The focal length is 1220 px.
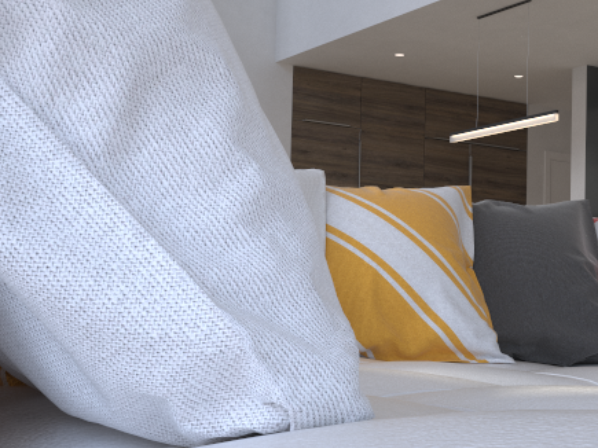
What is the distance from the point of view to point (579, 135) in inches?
342

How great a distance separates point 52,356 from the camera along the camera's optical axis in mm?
618

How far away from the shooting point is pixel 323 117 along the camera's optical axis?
9152 millimetres

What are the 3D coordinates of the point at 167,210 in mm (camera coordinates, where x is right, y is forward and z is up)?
(-63, 588, 6)

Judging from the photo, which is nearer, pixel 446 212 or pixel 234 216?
pixel 234 216

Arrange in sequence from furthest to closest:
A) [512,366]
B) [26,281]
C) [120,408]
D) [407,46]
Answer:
[407,46]
[512,366]
[120,408]
[26,281]

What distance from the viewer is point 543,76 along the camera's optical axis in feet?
29.9

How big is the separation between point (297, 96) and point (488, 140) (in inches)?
70.7

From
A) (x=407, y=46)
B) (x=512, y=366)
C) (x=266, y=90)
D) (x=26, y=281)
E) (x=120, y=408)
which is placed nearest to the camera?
(x=26, y=281)

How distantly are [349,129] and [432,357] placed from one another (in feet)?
22.6

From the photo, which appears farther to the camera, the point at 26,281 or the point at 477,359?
the point at 477,359

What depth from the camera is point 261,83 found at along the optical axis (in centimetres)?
891

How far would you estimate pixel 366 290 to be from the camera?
7.95ft

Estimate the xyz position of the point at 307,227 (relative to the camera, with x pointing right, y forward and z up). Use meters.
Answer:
(0.00, 0.64, 0.00)

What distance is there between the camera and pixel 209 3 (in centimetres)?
68

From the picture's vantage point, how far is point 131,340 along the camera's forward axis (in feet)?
1.78

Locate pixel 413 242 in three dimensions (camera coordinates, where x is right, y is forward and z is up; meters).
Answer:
(0.24, 2.50, -0.04)

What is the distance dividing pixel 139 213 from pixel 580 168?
835cm

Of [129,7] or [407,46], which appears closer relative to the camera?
[129,7]

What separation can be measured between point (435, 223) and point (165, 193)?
2004 mm

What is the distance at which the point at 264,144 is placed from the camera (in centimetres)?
65

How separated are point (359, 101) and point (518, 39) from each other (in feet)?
5.37

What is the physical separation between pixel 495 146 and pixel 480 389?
29.7 ft
